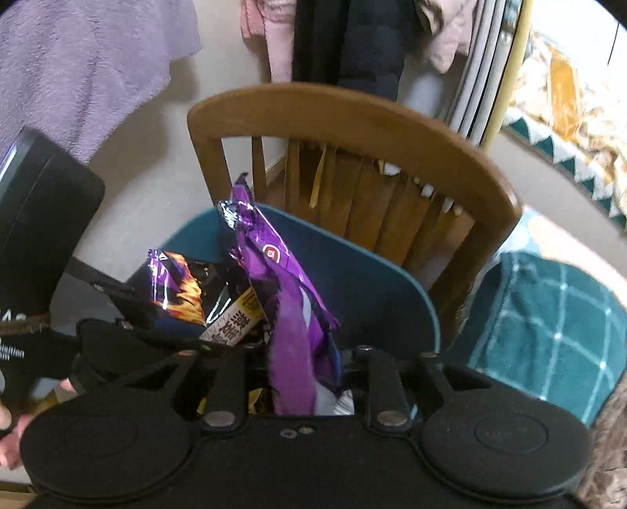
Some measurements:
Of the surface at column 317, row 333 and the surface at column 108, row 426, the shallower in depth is the surface at column 108, row 426.
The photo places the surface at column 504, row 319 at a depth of 36.3 cm.
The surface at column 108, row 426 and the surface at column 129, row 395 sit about 1.3 cm from each other.
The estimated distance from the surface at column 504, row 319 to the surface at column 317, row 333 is 38.7 cm.
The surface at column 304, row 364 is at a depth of 10.4 cm.
